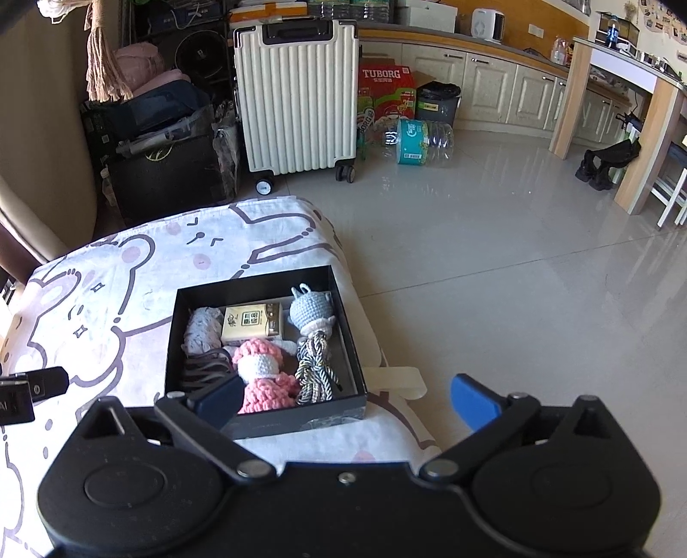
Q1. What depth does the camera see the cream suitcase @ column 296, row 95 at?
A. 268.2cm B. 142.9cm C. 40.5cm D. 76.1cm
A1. D

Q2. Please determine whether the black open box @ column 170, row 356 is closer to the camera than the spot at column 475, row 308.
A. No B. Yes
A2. B

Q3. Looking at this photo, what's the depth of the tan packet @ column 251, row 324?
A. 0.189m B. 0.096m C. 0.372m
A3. C

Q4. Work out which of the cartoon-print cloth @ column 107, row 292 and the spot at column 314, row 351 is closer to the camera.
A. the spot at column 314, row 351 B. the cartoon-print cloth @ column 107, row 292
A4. A

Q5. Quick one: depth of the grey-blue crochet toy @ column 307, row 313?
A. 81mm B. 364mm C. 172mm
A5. B

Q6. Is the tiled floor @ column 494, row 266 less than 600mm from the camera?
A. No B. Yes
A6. A

